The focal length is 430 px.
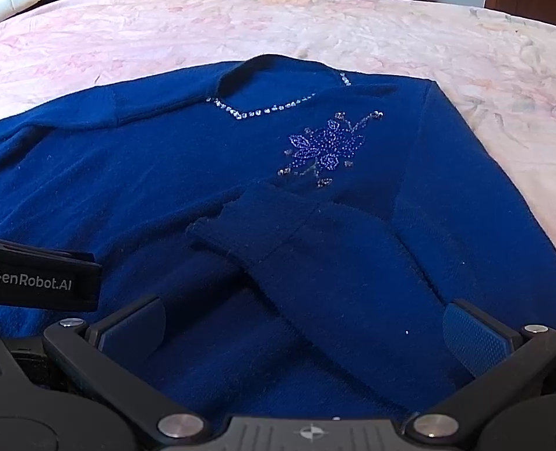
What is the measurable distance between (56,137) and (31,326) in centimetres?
22.2

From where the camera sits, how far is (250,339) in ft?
0.698

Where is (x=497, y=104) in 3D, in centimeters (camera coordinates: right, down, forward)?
(22.9, -12.5, 40.2)

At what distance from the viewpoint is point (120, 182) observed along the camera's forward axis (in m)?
0.317

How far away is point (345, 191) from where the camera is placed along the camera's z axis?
0.299 m

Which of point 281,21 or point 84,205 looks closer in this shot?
point 84,205

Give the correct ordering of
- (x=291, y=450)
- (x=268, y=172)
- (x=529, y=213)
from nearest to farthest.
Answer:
(x=291, y=450), (x=529, y=213), (x=268, y=172)

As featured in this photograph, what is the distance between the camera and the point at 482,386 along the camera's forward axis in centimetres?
6.6

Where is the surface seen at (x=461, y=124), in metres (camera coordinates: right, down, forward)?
(0.160, -0.088, 0.349)

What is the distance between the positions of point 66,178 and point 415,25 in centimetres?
53.8

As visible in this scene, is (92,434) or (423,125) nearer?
(92,434)

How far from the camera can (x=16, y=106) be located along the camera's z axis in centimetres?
42.5

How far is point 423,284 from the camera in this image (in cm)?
21.4

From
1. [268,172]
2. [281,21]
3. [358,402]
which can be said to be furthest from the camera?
[281,21]

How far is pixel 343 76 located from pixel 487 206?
229 millimetres

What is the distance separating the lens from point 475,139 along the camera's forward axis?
33.2 centimetres

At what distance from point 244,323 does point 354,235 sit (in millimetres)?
78

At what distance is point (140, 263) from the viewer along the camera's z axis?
254 mm

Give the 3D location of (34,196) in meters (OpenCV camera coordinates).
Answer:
(-0.191, -0.019, 0.302)

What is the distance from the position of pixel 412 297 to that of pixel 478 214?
9.3 centimetres

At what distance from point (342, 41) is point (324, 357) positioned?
1.494 ft

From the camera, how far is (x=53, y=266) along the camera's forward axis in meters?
0.146

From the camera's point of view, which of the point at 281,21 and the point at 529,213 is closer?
the point at 529,213
